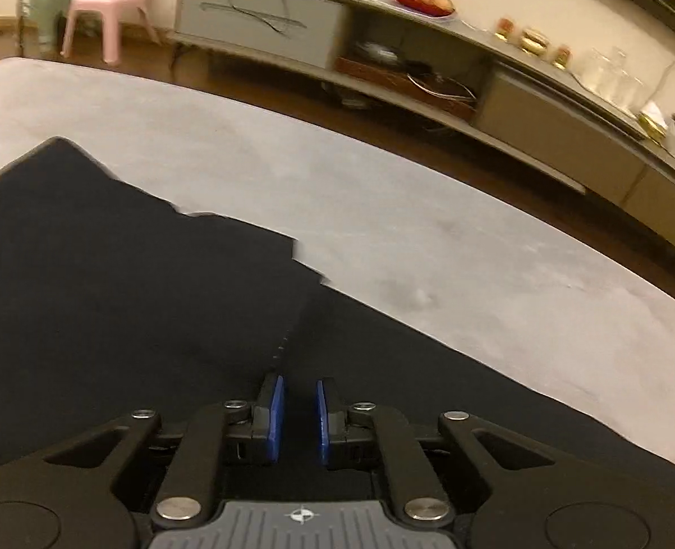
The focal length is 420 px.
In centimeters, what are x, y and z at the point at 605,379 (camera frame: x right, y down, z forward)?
(18.3, 6.8, 23.6)

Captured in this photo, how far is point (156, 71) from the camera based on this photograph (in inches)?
57.08

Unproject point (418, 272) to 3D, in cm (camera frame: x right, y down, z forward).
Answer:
(5.1, -0.1, 26.3)

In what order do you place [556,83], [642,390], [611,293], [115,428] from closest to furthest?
[115,428]
[642,390]
[611,293]
[556,83]

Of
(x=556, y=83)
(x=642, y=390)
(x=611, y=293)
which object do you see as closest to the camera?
(x=642, y=390)

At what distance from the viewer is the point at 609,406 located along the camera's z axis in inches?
8.72

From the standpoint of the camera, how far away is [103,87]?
35.3cm

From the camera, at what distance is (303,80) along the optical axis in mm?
1590

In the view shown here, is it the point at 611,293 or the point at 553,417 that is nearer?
the point at 553,417

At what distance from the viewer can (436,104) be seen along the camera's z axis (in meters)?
1.298

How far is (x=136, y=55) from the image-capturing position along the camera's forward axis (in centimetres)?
153.3

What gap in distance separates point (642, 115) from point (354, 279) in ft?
5.148

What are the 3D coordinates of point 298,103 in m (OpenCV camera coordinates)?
(-0.134, -0.621, 1.434)

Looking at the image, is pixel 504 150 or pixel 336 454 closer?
pixel 336 454

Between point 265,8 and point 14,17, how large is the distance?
6.624 feet

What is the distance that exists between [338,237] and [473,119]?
1.190m

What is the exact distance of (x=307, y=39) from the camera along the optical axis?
1236 mm

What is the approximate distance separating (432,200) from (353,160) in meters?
0.071

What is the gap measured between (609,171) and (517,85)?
1.376 feet

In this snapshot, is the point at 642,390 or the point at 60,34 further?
the point at 60,34

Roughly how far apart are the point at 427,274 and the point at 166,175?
18.9 cm

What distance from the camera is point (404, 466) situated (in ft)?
0.223

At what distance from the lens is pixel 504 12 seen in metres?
1.245
